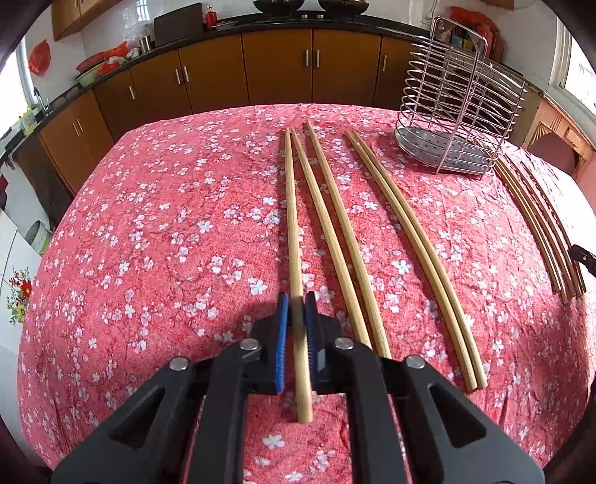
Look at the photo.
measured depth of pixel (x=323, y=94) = 116cm
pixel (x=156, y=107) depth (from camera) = 111cm
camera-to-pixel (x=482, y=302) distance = 12cm
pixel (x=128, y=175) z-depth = 21cm
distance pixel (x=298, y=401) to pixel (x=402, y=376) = 6cm
